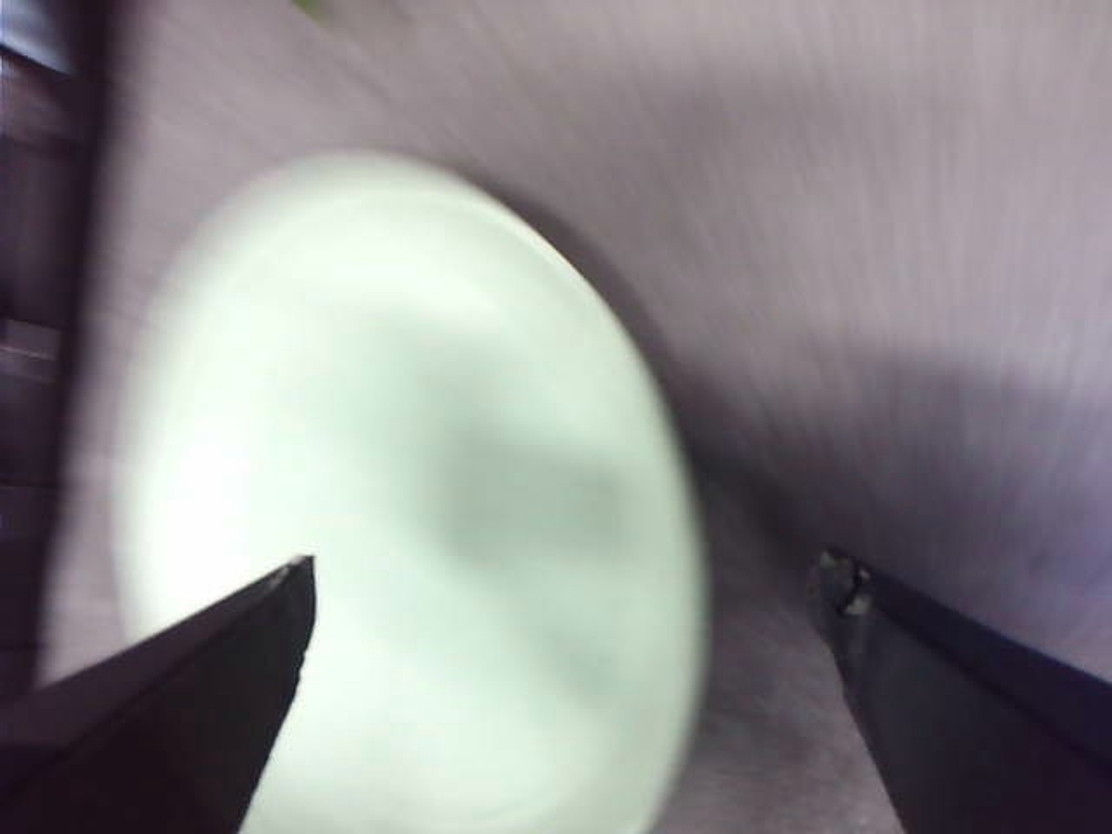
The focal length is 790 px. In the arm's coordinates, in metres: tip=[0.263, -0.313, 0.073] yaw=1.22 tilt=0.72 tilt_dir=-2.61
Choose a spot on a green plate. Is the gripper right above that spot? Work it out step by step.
Green plate: pixel (384, 386)
Spot straight below the gripper: (703, 552)
Offset right in the image ≈ -0.095 m
Offset up in the image ≈ 0.043 m
Image right, in the arm's axes = (cos(yaw), sin(yaw)) = (cos(1.22), sin(1.22)) = (0.344, 0.939)
Image up, in the arm's axes = (-sin(yaw), cos(yaw)) = (-0.939, 0.344)
Move = offset right × image right + offset up × image up = -0.095 × (0.344, 0.939) + 0.043 × (-0.939, 0.344) = (-0.073, -0.074) m
Goal = tip + move = (0.263, -0.313) + (-0.073, -0.074) = (0.190, -0.387) m
Length of the move = √((-0.073)² + (-0.074)²) = 0.104 m
Lined up (within 0.02 m)? 0.104 ≥ 0.02, so no
